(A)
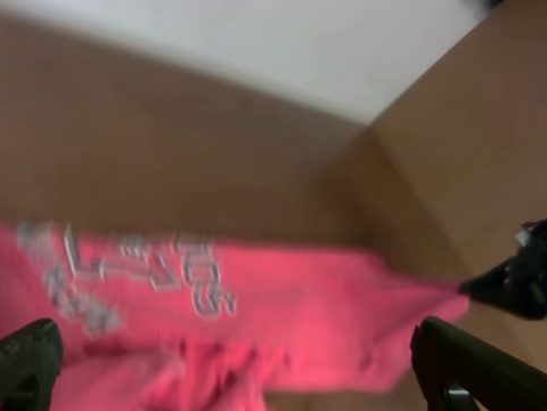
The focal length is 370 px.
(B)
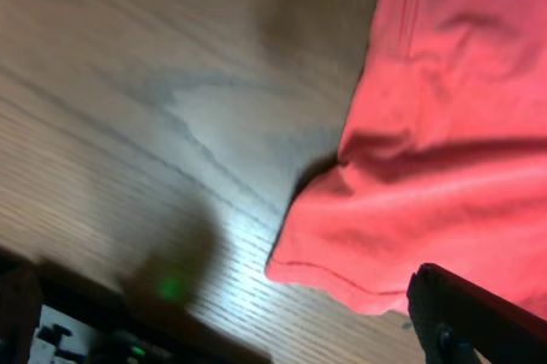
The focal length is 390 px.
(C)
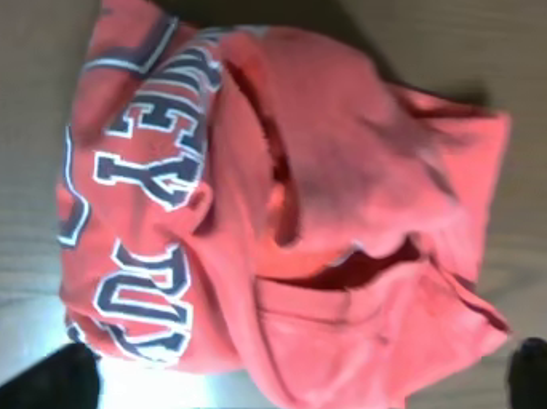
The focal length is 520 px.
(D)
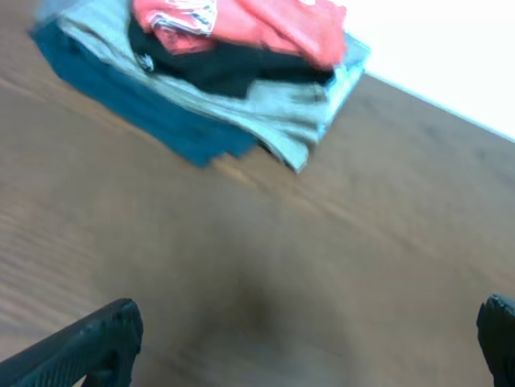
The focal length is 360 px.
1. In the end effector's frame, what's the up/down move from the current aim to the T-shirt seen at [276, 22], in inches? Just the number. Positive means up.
2.6
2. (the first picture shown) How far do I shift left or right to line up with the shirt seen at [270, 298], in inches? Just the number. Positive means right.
1.4
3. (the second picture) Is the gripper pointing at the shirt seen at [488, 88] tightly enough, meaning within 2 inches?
no
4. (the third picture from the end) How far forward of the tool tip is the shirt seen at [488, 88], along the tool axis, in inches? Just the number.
5.2
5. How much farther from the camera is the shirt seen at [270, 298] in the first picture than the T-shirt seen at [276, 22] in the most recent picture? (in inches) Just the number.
2.6
